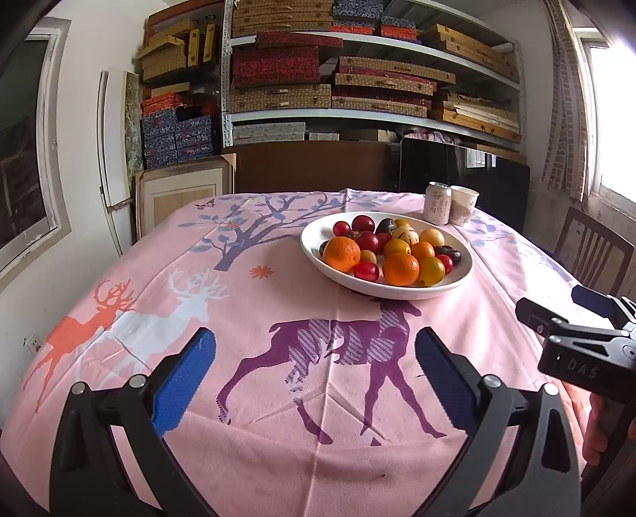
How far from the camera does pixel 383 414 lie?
15.4 cm

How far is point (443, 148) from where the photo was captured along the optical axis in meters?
1.049

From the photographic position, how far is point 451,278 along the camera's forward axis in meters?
0.292

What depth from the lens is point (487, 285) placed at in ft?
0.963

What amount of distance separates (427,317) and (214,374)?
226 mm

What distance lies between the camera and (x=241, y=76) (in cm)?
90.2

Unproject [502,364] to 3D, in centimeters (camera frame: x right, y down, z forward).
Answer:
(18.8, 10.3, 17.5)

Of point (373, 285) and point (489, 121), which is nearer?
point (373, 285)

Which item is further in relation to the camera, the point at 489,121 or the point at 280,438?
the point at 489,121

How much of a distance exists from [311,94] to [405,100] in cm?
52.0

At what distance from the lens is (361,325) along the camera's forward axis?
0.795 feet

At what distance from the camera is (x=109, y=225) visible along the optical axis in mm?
1002

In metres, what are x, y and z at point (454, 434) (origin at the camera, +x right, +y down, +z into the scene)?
(0.105, 0.129, 0.127)

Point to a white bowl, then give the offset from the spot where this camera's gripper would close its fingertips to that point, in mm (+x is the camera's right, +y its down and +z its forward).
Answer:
[465, 275], offset (191, -18, 137)

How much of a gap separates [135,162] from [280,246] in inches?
56.46

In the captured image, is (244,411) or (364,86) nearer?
(244,411)

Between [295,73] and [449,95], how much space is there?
3.188ft

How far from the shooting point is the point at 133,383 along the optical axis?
60mm
